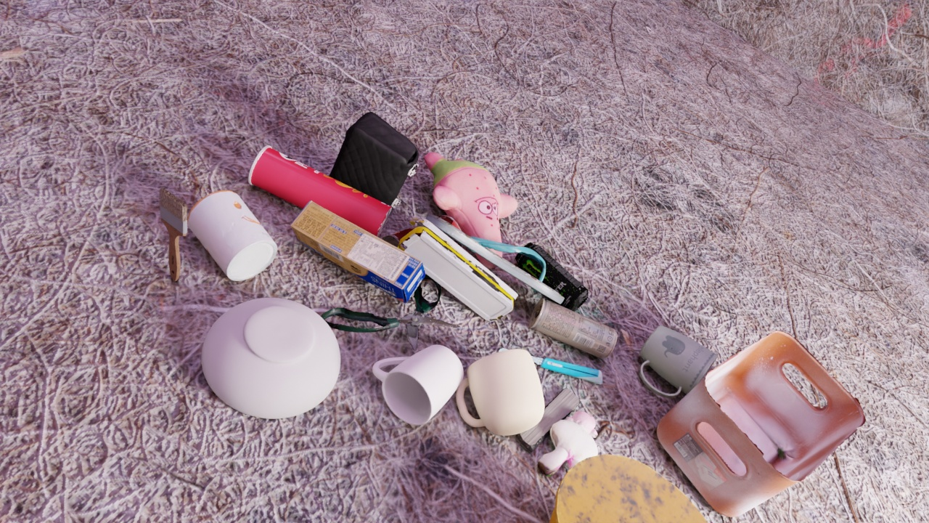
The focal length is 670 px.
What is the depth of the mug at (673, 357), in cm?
109.7
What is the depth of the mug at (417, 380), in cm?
90.2
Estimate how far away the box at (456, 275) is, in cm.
102.4
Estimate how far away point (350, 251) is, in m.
0.969
